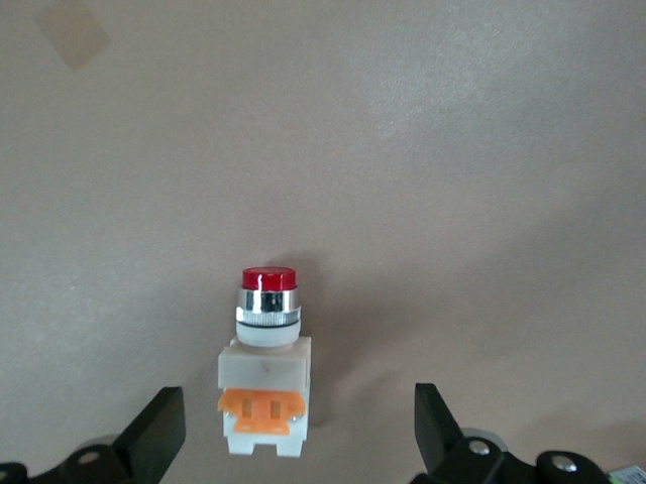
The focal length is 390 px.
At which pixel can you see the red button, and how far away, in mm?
[266, 353], 166 mm

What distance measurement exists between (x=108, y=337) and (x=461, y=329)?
170mm

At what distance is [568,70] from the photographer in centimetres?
17.3

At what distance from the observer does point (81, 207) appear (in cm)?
18.3

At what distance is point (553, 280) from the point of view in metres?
0.181

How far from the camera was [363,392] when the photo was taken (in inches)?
7.41

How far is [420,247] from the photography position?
18.1 centimetres

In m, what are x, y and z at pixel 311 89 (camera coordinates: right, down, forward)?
(-0.007, -0.071, 0.176)

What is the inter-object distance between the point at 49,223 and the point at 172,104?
0.082 metres

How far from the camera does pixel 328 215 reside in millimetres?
181

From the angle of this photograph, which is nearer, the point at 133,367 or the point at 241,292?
the point at 241,292

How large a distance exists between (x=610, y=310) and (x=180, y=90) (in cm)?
22.4

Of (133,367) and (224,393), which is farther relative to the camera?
(133,367)

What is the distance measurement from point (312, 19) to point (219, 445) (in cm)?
20.6

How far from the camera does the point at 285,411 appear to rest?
0.163 m

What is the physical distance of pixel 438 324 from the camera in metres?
0.184

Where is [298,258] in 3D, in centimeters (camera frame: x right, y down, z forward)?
(-1.3, 0.6, 18.3)
